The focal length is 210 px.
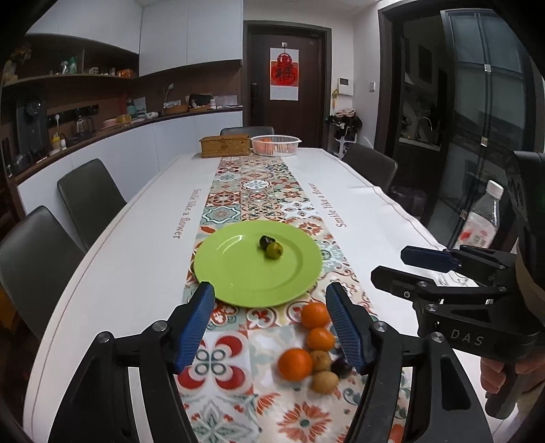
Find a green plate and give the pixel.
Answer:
[238, 273]

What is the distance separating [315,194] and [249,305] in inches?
17.46

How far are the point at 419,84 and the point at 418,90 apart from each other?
0.180m

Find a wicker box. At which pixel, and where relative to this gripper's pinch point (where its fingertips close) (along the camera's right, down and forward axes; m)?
[225,146], offset (-0.227, -0.469, 0.857)

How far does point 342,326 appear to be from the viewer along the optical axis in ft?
0.281

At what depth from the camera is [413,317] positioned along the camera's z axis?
0.257 metres

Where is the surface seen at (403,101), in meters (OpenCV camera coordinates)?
(1.264, -1.235, 1.398)

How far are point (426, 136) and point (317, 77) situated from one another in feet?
5.689

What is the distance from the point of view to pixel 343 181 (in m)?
0.738

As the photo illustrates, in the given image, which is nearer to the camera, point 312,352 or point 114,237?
point 312,352

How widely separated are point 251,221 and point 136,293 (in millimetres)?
275

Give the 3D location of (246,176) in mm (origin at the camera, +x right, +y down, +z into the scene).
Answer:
(-88, -202, 750)

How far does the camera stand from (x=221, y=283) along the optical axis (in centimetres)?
31.4

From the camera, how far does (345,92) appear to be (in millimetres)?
1902

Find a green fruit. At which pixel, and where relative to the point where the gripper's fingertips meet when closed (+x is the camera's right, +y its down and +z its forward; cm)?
(274, 249), offset (0.8, -0.3, 23.1)

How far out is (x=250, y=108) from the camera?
2072 millimetres

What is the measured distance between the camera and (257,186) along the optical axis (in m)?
0.671

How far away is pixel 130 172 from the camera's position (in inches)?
49.76

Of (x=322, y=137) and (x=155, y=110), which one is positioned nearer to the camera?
(x=155, y=110)

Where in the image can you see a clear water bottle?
(482, 218)

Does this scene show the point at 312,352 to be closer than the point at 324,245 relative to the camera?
Yes
